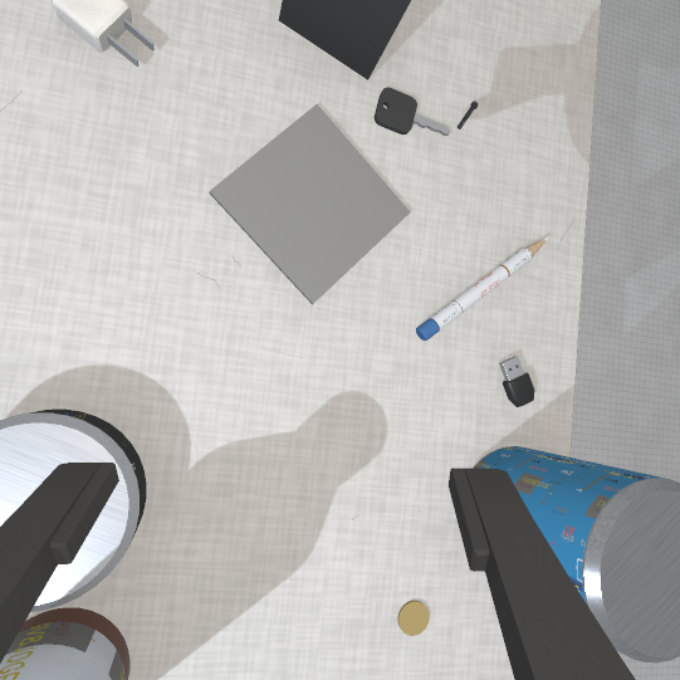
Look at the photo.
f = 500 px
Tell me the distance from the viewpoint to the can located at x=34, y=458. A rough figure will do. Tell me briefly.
The can located at x=34, y=458 has a depth from the camera of 0.21 m.
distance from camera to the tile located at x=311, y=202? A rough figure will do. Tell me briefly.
The tile located at x=311, y=202 is at a depth of 0.29 m.
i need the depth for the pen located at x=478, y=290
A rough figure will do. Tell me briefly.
From the viewpoint of this photo, the pen located at x=478, y=290 is 0.30 m away.
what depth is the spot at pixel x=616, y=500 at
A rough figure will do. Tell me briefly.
Relative to the camera, the spot at pixel x=616, y=500 sits at a depth of 0.20 m.
